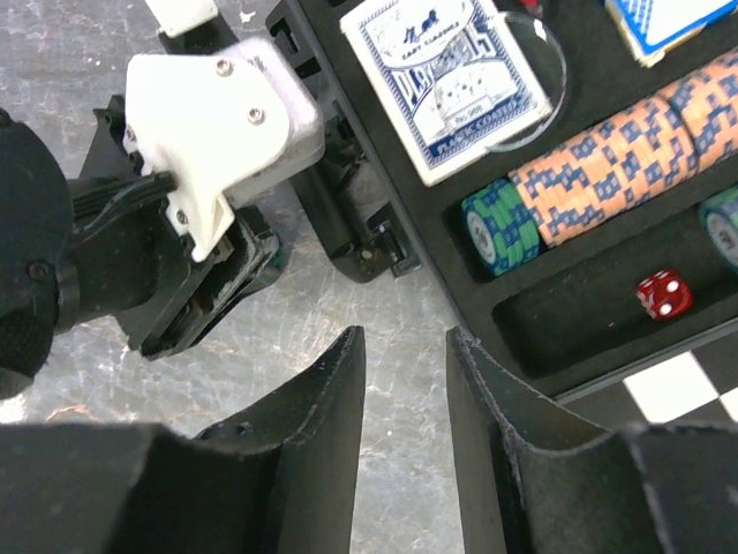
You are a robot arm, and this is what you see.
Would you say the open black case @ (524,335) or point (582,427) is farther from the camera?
the open black case @ (524,335)
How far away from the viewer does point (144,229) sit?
202mm
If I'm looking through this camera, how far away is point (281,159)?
171mm
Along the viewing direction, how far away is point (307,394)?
93mm
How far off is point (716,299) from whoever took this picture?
206mm
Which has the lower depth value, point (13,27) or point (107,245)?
point (107,245)
